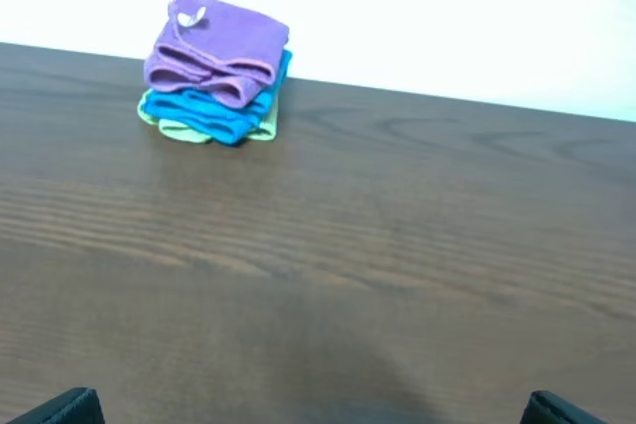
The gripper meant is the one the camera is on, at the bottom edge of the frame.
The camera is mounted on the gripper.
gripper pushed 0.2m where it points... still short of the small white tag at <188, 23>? yes
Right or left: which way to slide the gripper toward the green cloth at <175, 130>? left
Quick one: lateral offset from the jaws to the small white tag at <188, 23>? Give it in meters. left 0.108m
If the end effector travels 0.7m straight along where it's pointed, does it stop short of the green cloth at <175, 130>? no
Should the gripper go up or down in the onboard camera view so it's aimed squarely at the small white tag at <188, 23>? up
